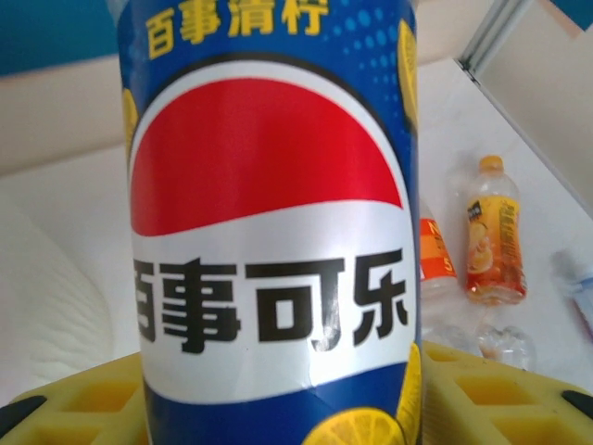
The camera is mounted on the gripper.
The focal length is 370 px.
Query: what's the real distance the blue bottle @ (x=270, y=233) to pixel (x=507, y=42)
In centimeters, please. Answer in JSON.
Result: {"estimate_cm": 76.3}
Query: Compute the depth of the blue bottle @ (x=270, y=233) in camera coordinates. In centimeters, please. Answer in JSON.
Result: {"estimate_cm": 5.3}
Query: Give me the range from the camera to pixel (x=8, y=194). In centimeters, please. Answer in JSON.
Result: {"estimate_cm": 44.5}
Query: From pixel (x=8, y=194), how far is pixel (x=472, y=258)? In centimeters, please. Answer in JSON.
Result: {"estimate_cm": 57.5}
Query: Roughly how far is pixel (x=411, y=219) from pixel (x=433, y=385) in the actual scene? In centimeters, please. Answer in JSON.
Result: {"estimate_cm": 3.2}
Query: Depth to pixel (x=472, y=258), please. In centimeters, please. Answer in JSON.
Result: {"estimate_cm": 44.1}
